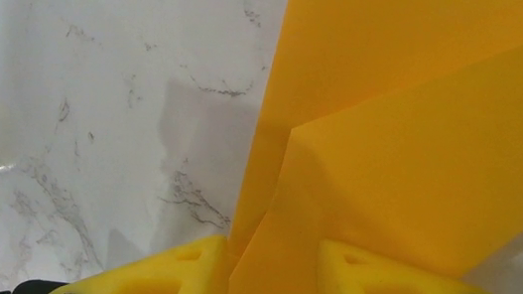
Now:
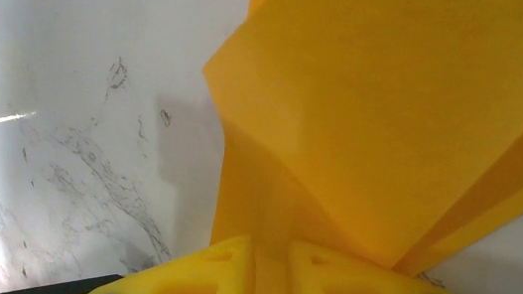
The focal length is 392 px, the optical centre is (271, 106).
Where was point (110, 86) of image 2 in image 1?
[59, 120]
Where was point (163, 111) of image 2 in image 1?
[89, 133]
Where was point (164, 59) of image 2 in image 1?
[90, 96]
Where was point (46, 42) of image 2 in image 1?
[18, 92]
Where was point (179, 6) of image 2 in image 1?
[99, 60]
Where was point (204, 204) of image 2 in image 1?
[113, 197]
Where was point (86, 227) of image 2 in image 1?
[37, 241]
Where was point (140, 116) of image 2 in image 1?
[76, 139]
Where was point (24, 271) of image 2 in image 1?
out of view
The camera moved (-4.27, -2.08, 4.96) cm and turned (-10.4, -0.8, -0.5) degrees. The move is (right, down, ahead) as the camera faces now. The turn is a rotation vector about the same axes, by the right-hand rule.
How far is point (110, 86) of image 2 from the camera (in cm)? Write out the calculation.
Same point in image 1: (59, 120)
Lens distortion: small
Without the rotation = (59, 120) rotated by (10.4, 0.8, 0.5) degrees = (64, 47)
Disparity in x = 64 - 110 = -46 px
Pixels from centre = 64 - 271 = -207 px
Depth = (focal length * move right - pixels from centre * move ahead) / disparity = (392 * (-4.27) - (-207) * 4.96) / (-46) = (-1673.84 - (-1026.72)) / (-46) = -647.12 / (-46) = 14.1 cm
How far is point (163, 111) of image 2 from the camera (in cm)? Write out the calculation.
Same point in image 1: (89, 133)
Lens distortion: small
Without the rotation = (89, 133) rotated by (10.4, 0.8, 0.5) degrees = (95, 60)
Disparity in x = 95 - 163 = -68 px
Pixels from centre = 95 - 271 = -176 px
Depth = (focal length * move right - pixels from centre * move ahead) / disparity = (392 * (-4.27) - (-176) * 4.96) / (-68) = (-1673.84 - (-872.96)) / (-68) = -800.88 / (-68) = 11.8 cm
